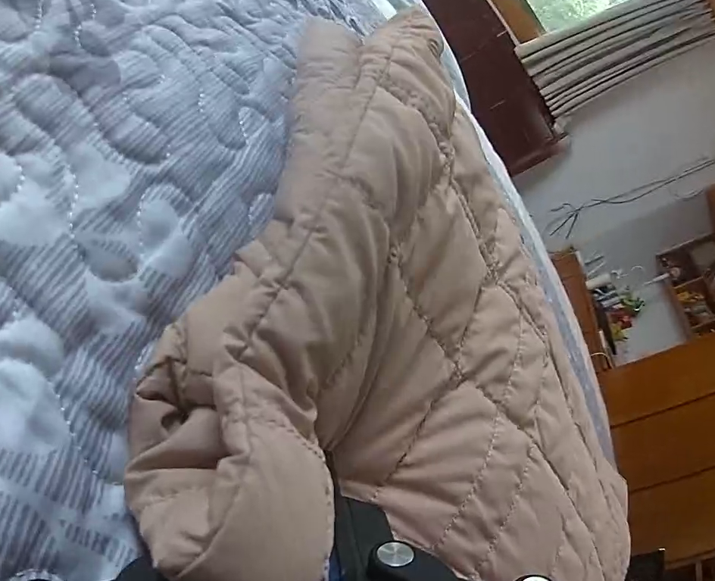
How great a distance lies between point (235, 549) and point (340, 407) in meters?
0.050

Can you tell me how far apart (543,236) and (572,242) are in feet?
0.779

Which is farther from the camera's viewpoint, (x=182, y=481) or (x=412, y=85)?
(x=412, y=85)

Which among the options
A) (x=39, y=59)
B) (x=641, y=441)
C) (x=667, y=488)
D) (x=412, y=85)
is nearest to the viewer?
(x=39, y=59)

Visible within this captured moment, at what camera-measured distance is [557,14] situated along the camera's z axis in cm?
228.8

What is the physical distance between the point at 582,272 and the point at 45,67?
125.53 inches

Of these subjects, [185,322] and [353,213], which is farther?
[353,213]

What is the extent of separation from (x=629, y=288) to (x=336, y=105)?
3579 millimetres

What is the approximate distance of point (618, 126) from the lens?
254.4 cm

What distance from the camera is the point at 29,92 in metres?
0.088

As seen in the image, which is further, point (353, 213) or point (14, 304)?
point (353, 213)

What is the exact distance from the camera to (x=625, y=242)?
118.46 inches

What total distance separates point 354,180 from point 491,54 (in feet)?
9.054

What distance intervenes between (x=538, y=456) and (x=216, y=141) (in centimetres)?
16.0

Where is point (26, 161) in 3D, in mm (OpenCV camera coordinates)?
(-73, -32, 84)

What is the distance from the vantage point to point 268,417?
0.273ft

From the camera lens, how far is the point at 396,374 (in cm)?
13.1

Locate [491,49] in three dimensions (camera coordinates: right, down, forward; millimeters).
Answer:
(815, -1397, 2369)

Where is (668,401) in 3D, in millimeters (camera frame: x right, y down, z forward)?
(1518, 458, 1824)

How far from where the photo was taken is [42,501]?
0.205ft

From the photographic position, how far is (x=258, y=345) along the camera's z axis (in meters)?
0.092

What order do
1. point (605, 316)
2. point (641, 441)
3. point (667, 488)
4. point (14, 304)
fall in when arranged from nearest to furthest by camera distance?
point (14, 304)
point (667, 488)
point (641, 441)
point (605, 316)

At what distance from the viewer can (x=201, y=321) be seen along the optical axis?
93 millimetres
